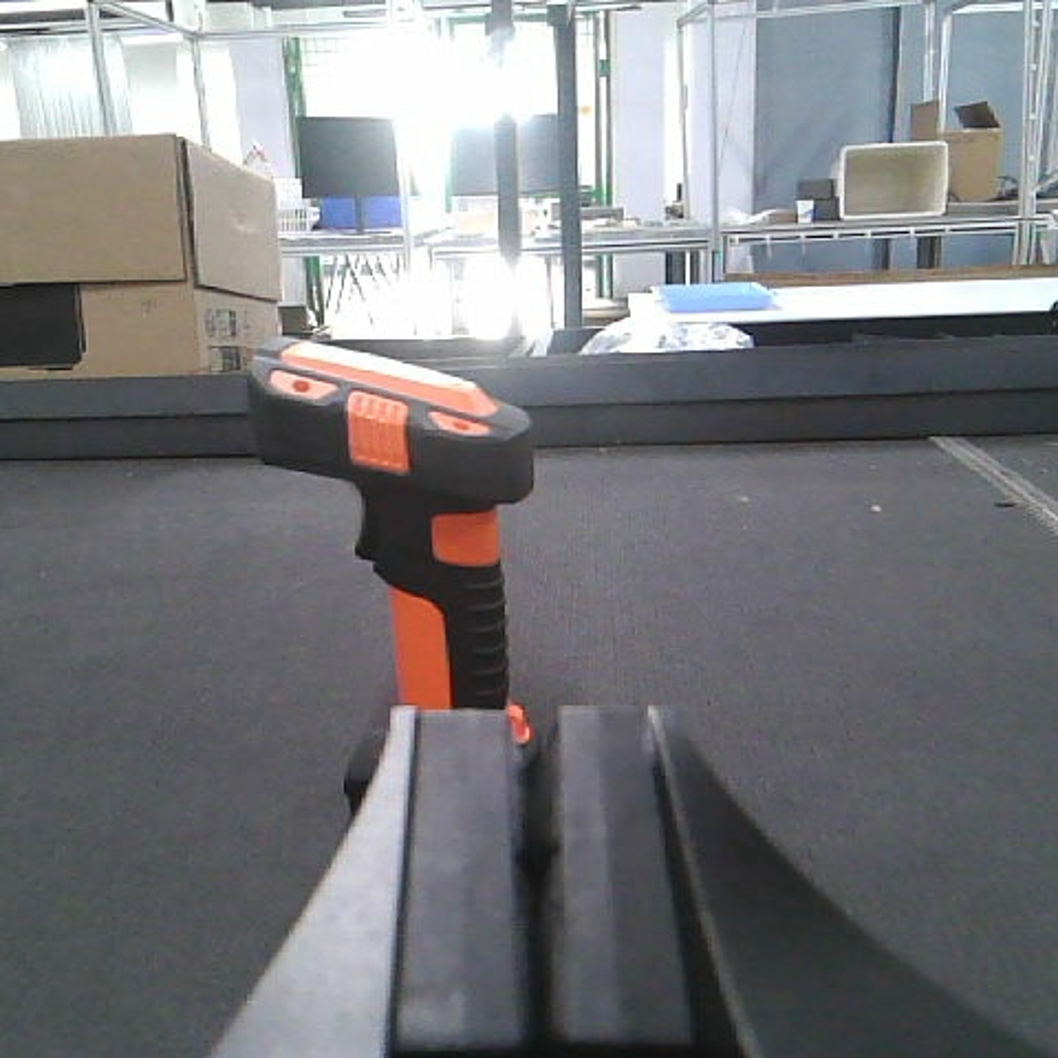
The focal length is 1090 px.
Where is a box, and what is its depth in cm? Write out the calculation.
Position in the image: (91, 258)
Opposite edges: (47, 141), (52, 368)
Apparent span = √((52 − 47)² + (368 − 141)²) = 227 px
True span ≈ 20.4 cm
Distance = focal length × true span ÷ apparent span = 1090 × 20.4 ÷ 227 = 98.0 cm
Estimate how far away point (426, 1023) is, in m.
0.07
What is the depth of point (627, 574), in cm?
67.5
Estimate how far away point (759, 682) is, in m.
0.53
